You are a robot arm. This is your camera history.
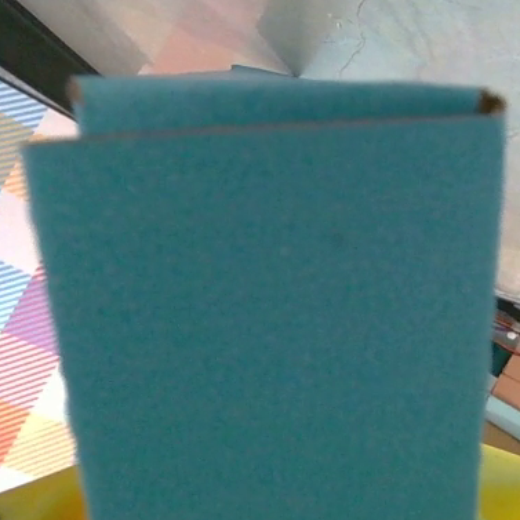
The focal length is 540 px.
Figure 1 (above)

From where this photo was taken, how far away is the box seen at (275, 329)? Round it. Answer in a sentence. Relative to the camera, the box seen at (275, 329) sits at a depth of 0.05 m.
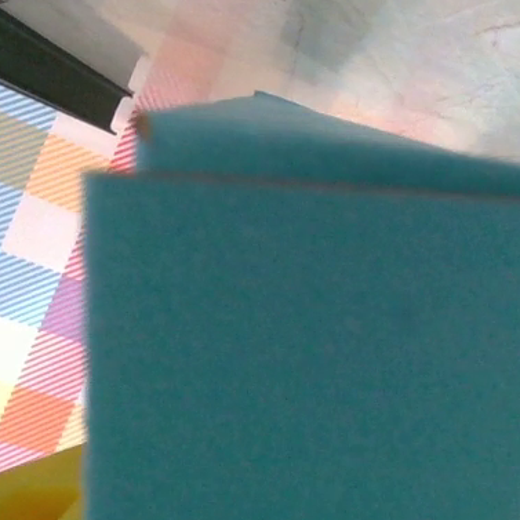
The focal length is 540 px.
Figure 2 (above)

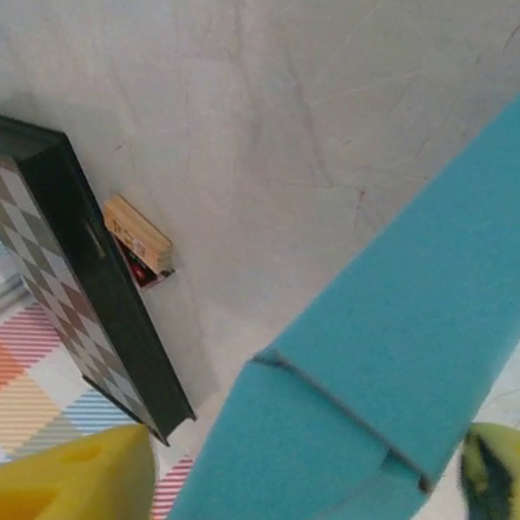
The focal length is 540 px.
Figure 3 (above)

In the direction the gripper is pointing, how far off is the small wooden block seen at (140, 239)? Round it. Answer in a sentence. The remaining forward travel before the fingers are even with the small wooden block seen at (140, 239) is 0.29 m.
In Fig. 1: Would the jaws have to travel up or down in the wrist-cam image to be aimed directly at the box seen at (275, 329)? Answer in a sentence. Seen from the hand camera, aiming at the box seen at (275, 329) calls for a shift up.
